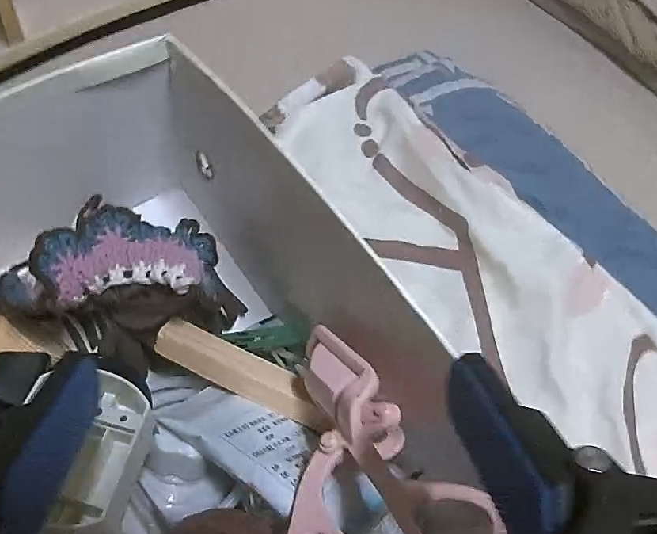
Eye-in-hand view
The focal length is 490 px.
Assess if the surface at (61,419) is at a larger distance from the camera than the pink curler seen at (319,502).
No

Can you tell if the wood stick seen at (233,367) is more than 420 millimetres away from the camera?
No

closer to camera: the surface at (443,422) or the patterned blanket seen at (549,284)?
The surface at (443,422)

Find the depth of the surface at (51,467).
77 millimetres

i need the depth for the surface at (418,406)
169 millimetres

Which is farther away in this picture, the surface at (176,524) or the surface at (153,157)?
The surface at (153,157)

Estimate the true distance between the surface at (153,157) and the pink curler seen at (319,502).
208 millimetres

